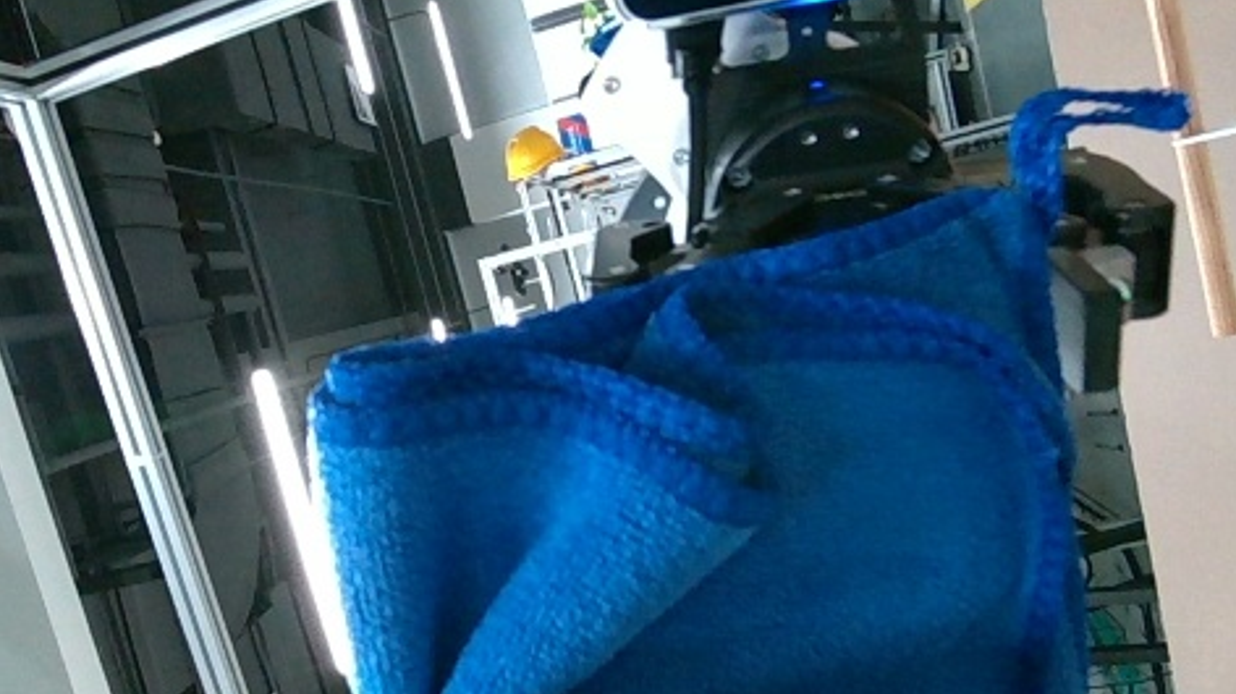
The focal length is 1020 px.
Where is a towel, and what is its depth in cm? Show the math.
Location: (760, 637)
Endpoints: (353, 686), (1077, 567)
Span in pixels = √((1077 - 353)² + (686 - 567)²) = 734 px
Real span ≈ 10.4 cm
Depth = focal length × real span / span in pixels = 1020 × 10.4 / 734 = 14.5 cm
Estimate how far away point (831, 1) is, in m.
0.23
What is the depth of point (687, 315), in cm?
14.2
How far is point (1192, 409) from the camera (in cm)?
91.3
